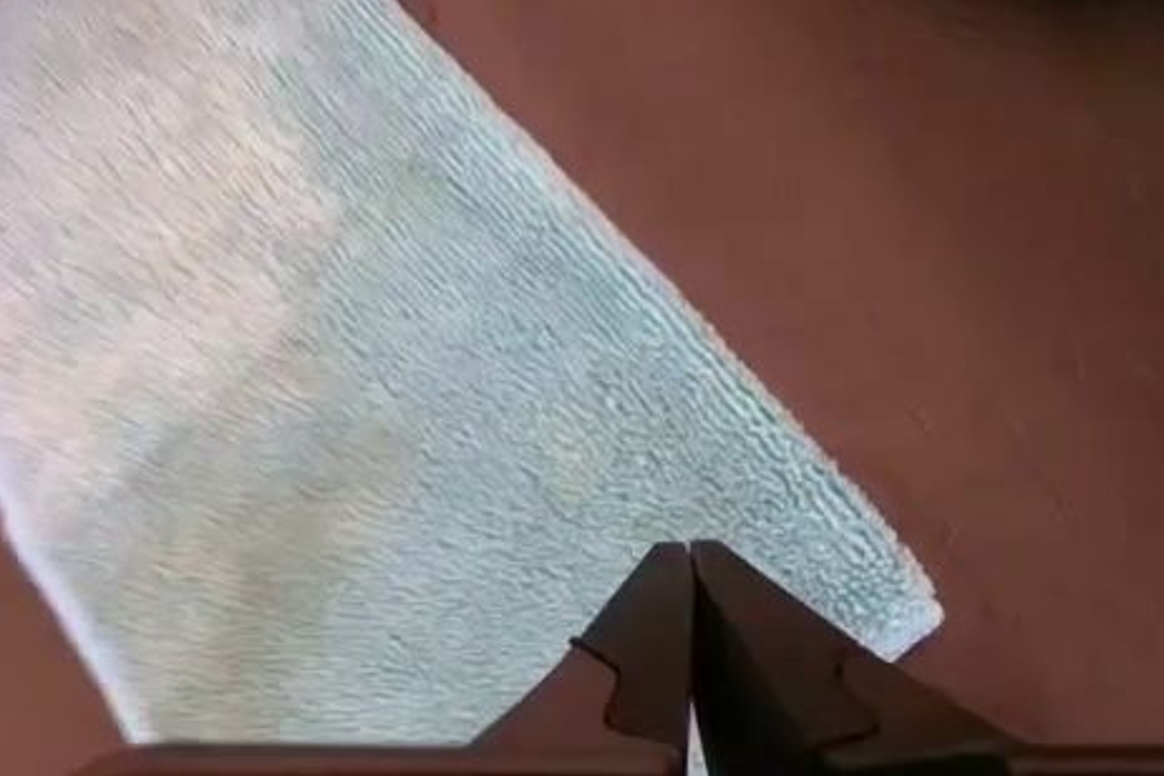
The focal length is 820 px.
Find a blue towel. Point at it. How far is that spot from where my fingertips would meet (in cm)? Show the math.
Where the fingertips would meet: pixel (683, 574), depth: about 10.9 cm
Blue towel: pixel (353, 404), depth: about 18.0 cm
Ahead = object depth - fingertip depth = 18.0 - 10.9 = 7.1 cm
Right of the fingertips: about -6.6 cm
Down from the fingertips: about -2.5 cm
Total distance = sqrt(ahead^2 + right^2 + down^2) = sqrt(7.1^2 + (-6.6)^2 + (-2.5)^2) = 10.0 cm
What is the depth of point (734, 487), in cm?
16.1
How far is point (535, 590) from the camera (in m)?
0.16
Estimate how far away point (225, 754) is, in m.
0.04
